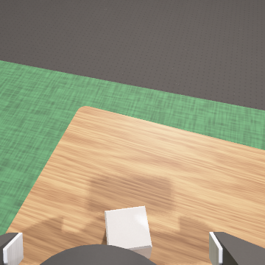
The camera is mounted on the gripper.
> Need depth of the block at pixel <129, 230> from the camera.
9.4in.
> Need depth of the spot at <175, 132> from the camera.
13.5in.
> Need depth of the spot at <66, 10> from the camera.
67.0in.
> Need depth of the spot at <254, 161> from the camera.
12.6in.
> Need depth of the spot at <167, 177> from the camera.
12.1in.
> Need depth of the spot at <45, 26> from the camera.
63.2in.
